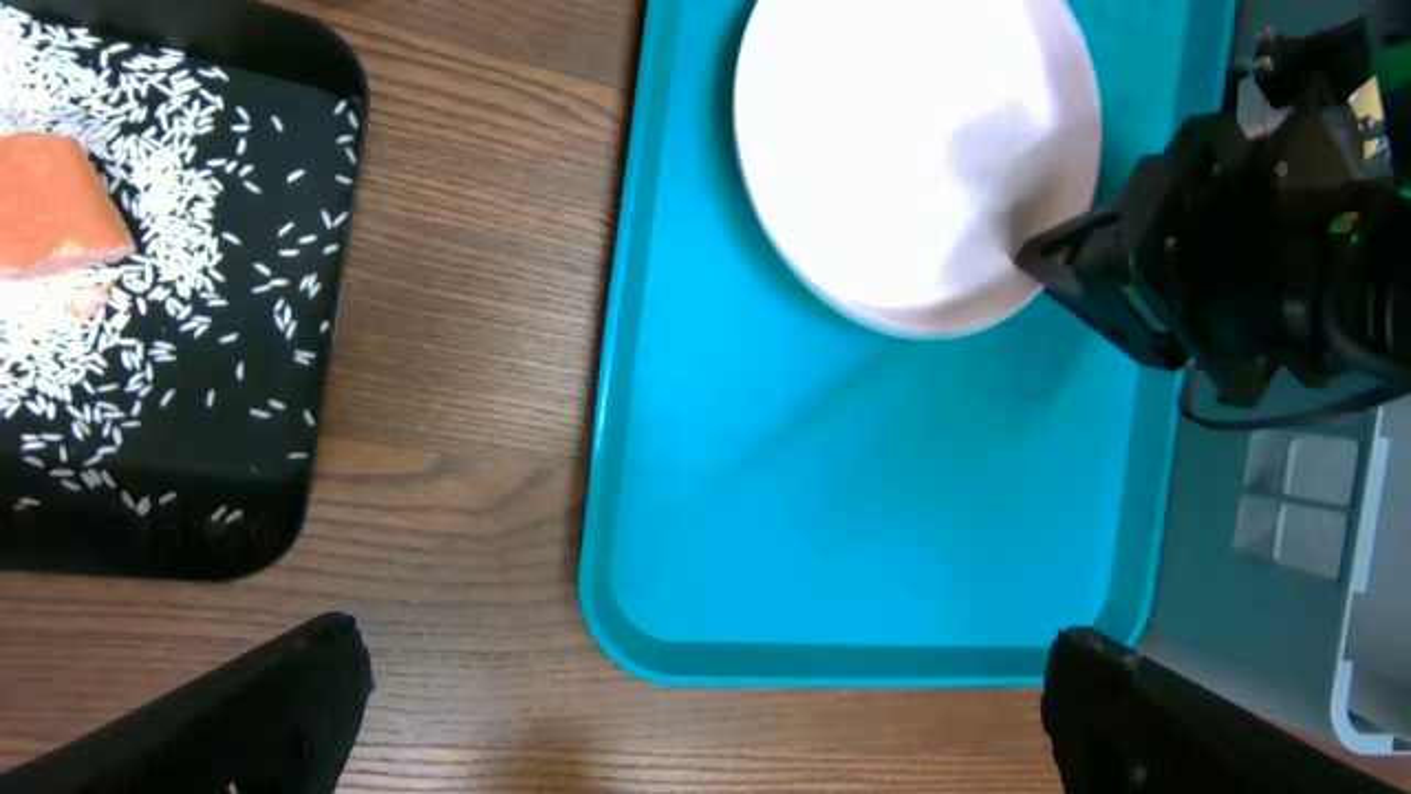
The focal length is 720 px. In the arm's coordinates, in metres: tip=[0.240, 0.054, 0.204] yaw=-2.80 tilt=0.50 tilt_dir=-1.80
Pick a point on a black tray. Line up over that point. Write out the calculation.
Black tray: pixel (203, 453)
Spot straight below the gripper: (560, 459)
Gap right in the picture ≈ -0.129 m
Gap up in the picture ≈ 0.007 m
Picture right, in the arm's axes = (cos(yaw), sin(yaw)) = (cos(-2.80), sin(-2.80)) = (-0.942, -0.335)
Picture up, in the arm's axes = (-sin(yaw), cos(yaw)) = (0.335, -0.942)
Move = gap right × picture right + gap up × picture up = -0.129 × (-0.942, -0.335) + 0.007 × (0.335, -0.942) = (0.124, 0.037) m
Target = tip + move = (0.240, 0.054) + (0.124, 0.037) = (0.364, 0.091) m
Length of the move = √(0.124² + 0.037²) = 0.129 m
Already lined up (within 0.02 m)? 0.129 ≥ 0.02, so no
